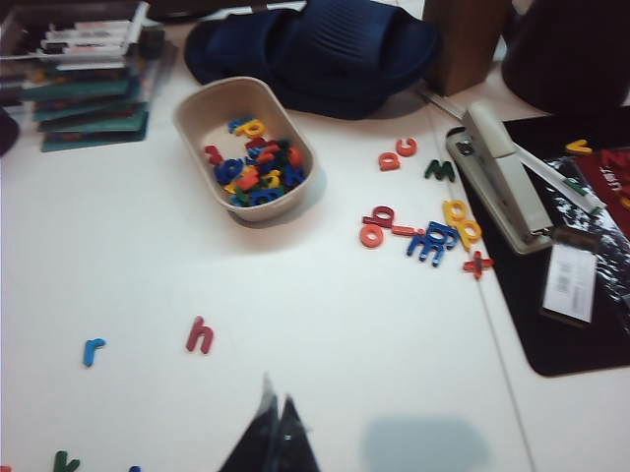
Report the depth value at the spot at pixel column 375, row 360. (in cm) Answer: I'd say 39.0 cm.
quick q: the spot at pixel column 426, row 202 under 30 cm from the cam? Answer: No.
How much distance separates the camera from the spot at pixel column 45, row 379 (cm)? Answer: About 40.0 cm.
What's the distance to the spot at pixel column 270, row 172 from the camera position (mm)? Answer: The depth is 479 mm.
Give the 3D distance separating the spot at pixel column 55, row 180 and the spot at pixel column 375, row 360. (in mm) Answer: It comes to 415 mm.
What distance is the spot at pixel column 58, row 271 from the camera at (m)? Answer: About 0.457 m from the camera.
